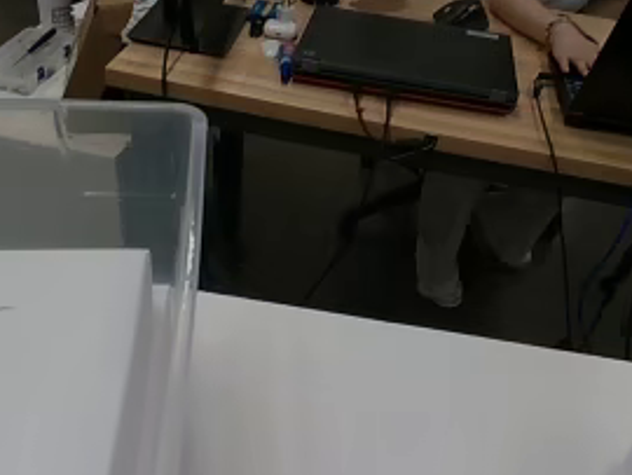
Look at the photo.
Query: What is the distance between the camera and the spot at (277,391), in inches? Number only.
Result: 22.9
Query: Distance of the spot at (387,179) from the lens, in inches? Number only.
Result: 85.6
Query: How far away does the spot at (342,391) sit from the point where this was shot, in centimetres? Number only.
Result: 58.6
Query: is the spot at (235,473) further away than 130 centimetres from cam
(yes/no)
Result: no
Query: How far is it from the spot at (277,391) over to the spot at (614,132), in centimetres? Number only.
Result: 76.2
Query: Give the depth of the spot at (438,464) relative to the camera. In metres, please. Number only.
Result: 0.542
